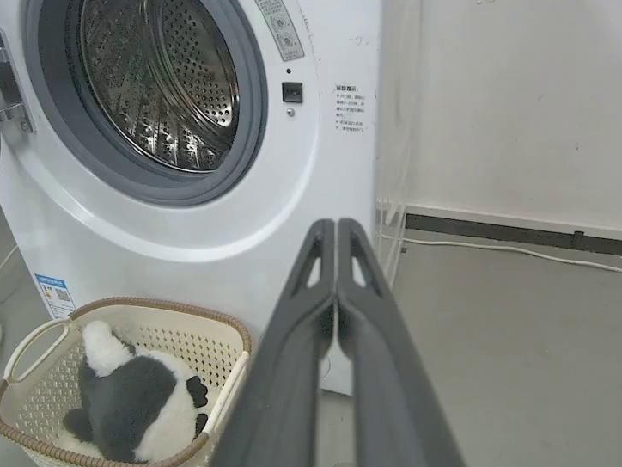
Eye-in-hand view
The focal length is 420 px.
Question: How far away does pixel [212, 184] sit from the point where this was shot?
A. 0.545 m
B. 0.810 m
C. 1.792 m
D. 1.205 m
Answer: A.

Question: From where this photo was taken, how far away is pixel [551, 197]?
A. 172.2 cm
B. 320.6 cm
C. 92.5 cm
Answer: C.

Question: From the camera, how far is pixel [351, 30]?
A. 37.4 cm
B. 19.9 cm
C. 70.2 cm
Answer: A.

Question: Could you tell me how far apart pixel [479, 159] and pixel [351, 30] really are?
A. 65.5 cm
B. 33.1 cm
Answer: A.

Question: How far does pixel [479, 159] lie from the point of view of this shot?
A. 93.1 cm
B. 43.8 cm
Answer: A.

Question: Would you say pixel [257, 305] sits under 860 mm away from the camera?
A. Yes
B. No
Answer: A.

